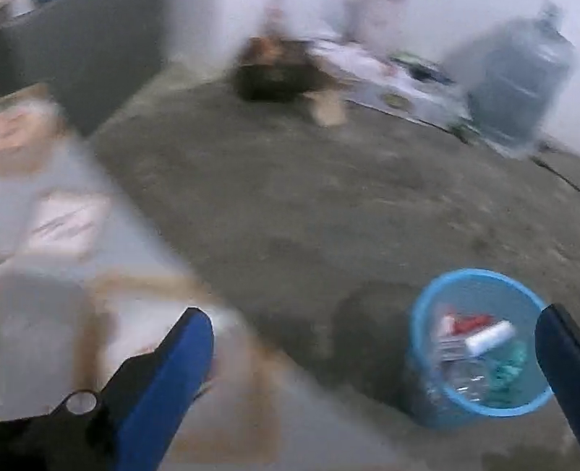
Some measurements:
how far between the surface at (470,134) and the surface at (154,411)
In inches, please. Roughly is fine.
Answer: About 53 inches.
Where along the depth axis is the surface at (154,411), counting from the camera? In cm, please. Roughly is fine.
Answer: About 8 centimetres.
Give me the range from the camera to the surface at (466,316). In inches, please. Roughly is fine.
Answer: About 28 inches.
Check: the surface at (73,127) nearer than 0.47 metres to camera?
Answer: Nope.
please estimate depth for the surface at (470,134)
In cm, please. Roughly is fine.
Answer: About 126 centimetres.
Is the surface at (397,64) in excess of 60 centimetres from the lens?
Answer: Yep.
